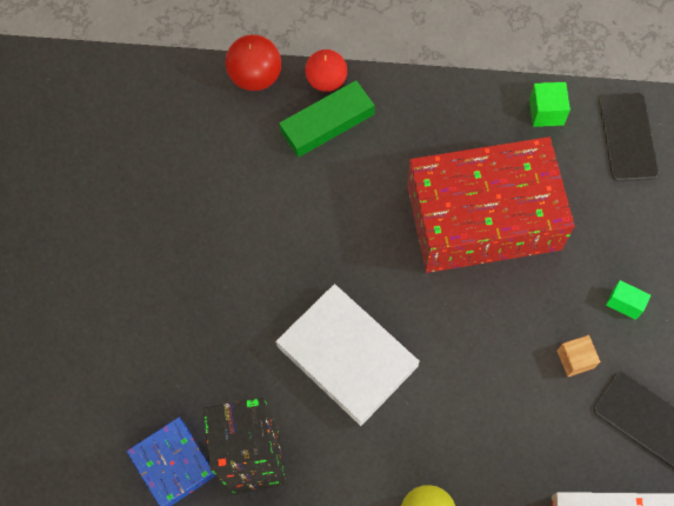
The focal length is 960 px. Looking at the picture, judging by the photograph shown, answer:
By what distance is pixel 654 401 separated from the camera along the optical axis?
1269 millimetres

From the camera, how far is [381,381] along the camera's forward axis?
1265mm

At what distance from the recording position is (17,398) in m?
1.301

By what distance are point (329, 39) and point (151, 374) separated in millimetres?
1199

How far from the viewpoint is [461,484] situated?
1.245 metres

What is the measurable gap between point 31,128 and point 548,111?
0.761 m

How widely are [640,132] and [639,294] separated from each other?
0.880 feet

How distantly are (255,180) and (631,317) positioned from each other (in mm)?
567

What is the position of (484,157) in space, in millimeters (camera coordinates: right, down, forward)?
(202, -132, 1315)

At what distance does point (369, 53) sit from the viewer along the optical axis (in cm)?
226.1

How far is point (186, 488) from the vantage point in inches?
48.20

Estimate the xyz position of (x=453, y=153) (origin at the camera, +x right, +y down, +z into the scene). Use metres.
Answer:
(0.160, -0.136, 1.318)

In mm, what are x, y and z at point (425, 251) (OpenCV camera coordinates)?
(121, -2, 1319)

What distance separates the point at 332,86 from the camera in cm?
142.5

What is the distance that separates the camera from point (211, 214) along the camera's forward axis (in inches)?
54.76

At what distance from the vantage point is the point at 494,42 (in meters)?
2.264
